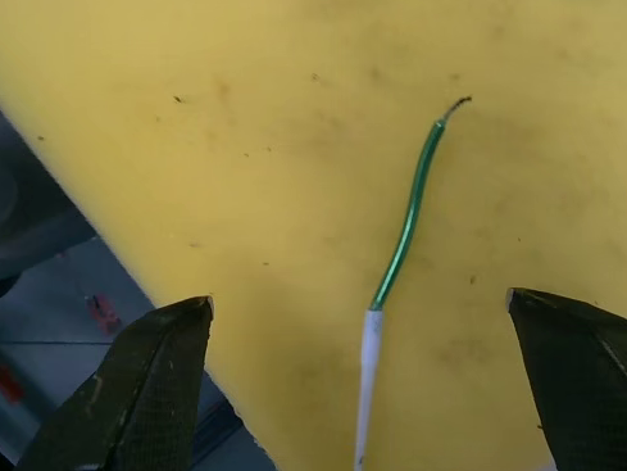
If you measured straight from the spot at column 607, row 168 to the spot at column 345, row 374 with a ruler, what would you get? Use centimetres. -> ~8.4 cm
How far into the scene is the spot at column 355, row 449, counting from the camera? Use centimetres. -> ~12.1 cm
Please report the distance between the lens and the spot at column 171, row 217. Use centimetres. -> ~12.6 cm
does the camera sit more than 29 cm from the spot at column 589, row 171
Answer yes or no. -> no
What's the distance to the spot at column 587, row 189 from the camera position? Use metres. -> ~0.126 m
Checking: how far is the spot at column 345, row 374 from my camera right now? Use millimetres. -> ~121 mm
